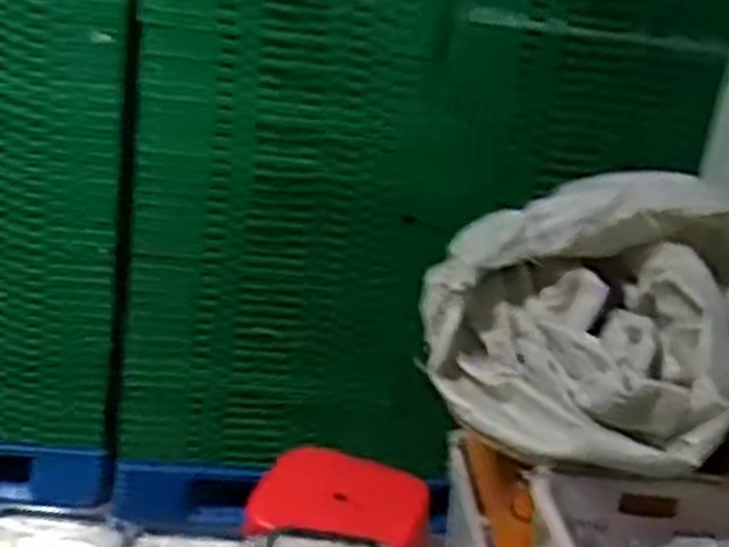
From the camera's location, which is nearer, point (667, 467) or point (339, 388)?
point (667, 467)

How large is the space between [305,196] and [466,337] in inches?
17.48

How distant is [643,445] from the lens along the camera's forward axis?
1435 mm

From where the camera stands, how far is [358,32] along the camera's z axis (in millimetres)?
1809

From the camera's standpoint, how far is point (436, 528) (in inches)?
80.16

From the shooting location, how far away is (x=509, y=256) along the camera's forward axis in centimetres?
160.3

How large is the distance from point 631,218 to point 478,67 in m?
0.435

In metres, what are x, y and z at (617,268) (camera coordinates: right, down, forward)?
(0.437, -0.008, 1.678)

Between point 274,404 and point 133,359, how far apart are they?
0.311 meters

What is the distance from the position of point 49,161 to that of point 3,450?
634 mm

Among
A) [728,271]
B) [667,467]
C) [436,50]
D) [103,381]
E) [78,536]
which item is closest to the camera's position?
[78,536]

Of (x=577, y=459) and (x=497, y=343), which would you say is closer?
(x=577, y=459)

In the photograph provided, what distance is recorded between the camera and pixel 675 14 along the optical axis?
5.297 ft

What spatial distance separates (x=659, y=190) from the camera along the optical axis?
61.93 inches

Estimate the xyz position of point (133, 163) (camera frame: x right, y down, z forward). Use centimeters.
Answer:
(-44.9, -21.4, 186.7)

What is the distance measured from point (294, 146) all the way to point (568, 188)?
0.528 m

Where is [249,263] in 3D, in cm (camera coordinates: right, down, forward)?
(-22.9, -1.9, 192.4)

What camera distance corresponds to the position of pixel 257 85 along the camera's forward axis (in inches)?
72.61

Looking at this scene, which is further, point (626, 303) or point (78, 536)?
point (626, 303)

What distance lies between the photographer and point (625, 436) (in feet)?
4.741

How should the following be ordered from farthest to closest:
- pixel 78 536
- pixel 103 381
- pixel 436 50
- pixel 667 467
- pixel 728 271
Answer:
pixel 103 381 > pixel 436 50 > pixel 728 271 > pixel 667 467 > pixel 78 536

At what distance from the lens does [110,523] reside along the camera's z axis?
32.64 inches

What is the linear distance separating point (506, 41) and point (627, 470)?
2.612ft
